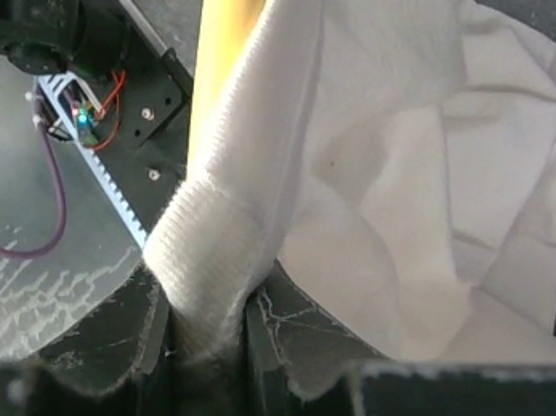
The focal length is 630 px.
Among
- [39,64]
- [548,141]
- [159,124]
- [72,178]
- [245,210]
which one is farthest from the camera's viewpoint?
[72,178]

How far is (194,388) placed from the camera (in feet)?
0.344

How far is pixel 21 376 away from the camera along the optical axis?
3.4 cm

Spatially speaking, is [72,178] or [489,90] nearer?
[489,90]

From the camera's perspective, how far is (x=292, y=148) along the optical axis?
0.370 ft

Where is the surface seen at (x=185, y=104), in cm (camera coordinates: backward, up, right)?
(-52.0, 8.7, -7.9)

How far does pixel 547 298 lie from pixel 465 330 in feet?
0.178

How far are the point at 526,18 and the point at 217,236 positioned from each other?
38.4 cm

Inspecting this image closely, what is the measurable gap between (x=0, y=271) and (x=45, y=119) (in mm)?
159

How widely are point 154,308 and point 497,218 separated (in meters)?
0.354

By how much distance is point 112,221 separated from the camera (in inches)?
21.60

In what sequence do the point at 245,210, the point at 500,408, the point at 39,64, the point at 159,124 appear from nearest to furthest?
1. the point at 500,408
2. the point at 245,210
3. the point at 39,64
4. the point at 159,124

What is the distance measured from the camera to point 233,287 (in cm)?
10.4

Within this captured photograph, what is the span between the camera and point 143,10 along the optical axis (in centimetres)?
54.9

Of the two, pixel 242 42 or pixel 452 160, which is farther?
pixel 452 160

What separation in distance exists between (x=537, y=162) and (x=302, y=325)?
352mm

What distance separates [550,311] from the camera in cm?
40.8

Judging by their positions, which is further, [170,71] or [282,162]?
[170,71]

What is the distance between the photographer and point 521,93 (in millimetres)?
400

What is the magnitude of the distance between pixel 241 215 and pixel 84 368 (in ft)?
0.131

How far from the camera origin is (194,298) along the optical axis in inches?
4.05

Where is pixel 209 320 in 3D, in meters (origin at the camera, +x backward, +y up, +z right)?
(-0.104, -0.019, -0.012)

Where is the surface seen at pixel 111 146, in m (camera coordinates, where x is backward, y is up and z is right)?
(-0.550, 0.056, -0.150)
